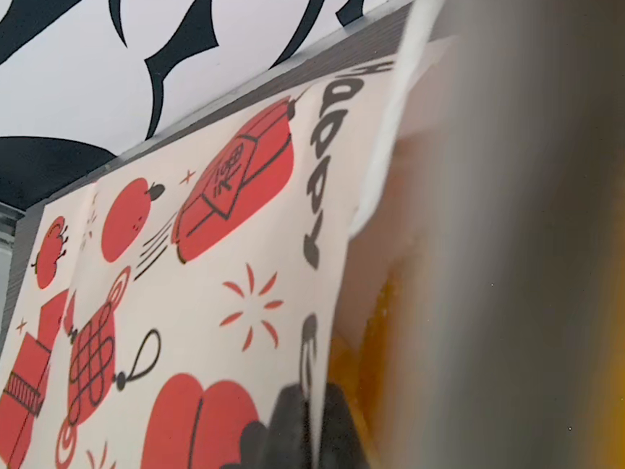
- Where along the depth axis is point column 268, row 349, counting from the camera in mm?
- approximately 111 mm
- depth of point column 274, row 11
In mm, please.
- approximately 381 mm
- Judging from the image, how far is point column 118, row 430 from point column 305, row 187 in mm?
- approximately 83 mm
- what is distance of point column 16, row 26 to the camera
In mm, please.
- approximately 348 mm
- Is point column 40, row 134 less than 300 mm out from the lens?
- no
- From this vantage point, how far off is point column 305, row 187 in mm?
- approximately 115 mm
